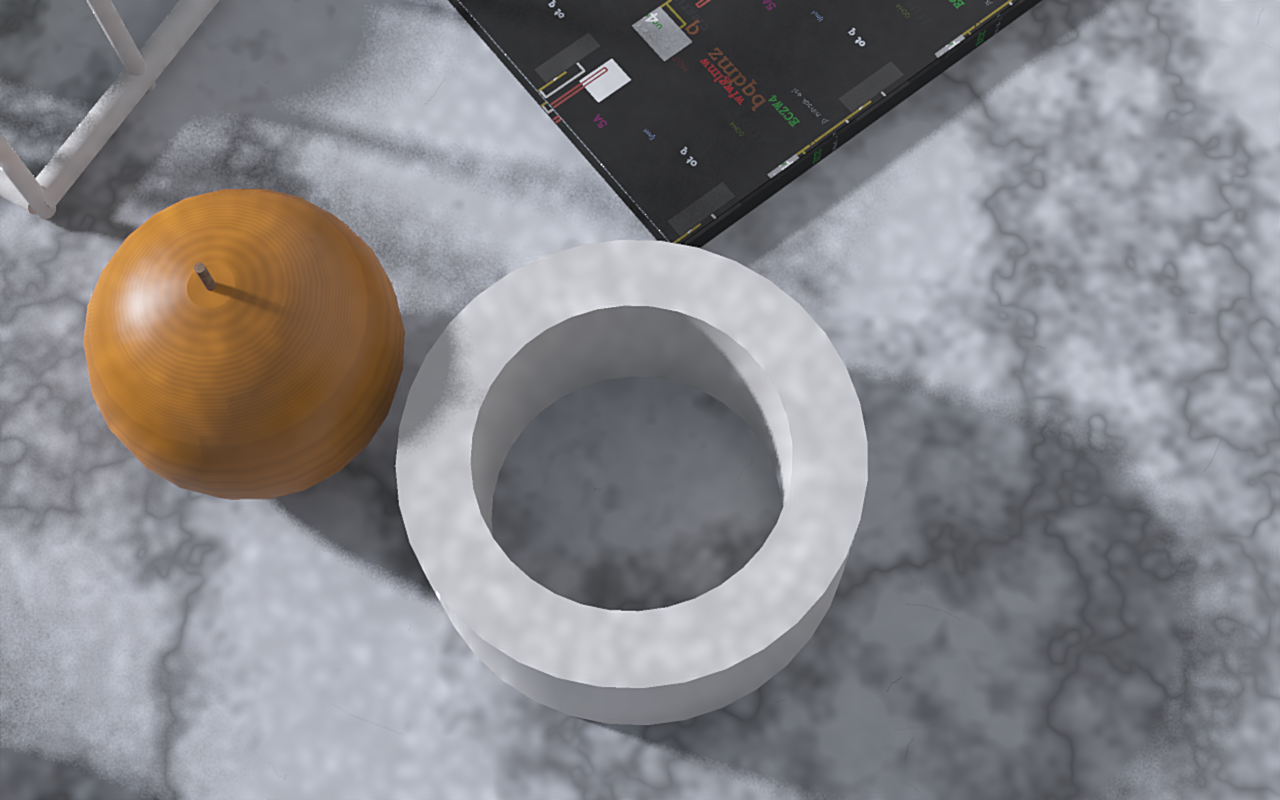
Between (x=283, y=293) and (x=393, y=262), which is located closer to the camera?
(x=283, y=293)

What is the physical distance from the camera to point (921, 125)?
0.50 m

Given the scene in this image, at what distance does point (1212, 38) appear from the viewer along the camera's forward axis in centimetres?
50.5

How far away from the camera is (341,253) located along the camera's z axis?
422 millimetres

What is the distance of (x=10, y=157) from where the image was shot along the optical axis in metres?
0.46

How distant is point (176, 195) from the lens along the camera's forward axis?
0.50 metres

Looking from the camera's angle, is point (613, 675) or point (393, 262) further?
point (393, 262)

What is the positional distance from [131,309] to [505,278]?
0.09 meters

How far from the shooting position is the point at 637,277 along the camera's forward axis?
43.1cm

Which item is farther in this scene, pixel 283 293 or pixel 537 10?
pixel 537 10

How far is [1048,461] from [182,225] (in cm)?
22.8

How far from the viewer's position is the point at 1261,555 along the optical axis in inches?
17.79

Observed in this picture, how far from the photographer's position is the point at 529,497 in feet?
1.52

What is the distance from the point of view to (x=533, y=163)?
0.50m

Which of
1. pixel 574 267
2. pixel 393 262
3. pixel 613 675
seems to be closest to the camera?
pixel 613 675

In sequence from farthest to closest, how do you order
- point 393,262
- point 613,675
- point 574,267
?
1. point 393,262
2. point 574,267
3. point 613,675

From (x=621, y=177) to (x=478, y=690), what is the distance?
14.4 cm

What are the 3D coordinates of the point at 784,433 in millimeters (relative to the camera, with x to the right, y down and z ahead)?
(35, 8, 428)

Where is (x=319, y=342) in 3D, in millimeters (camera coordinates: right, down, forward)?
(-75, -13, 410)

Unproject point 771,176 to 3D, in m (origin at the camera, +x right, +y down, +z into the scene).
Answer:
(0.036, -0.061, 0.482)

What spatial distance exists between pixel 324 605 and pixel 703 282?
0.422 feet

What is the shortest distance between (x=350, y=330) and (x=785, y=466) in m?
0.11

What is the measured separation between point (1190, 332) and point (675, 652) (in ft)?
0.58
